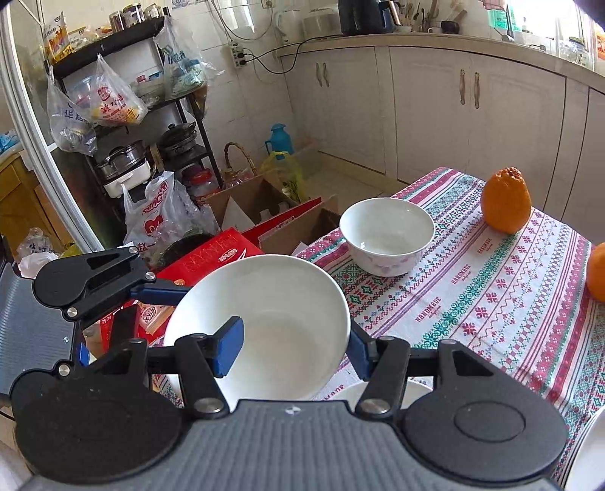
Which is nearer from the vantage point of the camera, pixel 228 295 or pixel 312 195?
pixel 228 295

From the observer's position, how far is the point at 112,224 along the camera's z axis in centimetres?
122.1

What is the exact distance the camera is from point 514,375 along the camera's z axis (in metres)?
0.191

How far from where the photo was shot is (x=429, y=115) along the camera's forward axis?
3.160 feet

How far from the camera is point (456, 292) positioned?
0.279 meters

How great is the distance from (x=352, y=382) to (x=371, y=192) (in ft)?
4.626

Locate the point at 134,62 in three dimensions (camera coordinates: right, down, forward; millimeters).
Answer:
(-841, -1052, 1053)

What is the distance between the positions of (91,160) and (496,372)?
62.15 inches

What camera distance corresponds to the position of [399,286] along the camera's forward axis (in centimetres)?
30.2

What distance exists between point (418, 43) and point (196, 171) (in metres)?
1.254

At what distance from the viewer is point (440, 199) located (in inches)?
16.05

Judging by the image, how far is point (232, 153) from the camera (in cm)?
157.0

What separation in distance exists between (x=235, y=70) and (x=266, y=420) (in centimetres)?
180.3

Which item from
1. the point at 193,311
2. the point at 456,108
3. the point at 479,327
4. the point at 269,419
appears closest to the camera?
the point at 269,419

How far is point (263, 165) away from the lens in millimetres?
1292

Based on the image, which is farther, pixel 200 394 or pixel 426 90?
pixel 426 90

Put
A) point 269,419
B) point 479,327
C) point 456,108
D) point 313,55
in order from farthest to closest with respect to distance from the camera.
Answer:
point 313,55, point 456,108, point 479,327, point 269,419

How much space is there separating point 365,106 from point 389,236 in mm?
1178

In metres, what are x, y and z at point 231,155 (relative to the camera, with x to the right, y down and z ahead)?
(-0.359, -0.617, 1.576)

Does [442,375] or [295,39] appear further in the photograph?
[295,39]

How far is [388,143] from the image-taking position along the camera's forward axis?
1.255 metres

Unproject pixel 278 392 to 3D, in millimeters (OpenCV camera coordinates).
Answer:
(-8, 73, 142)

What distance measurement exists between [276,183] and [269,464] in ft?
3.598
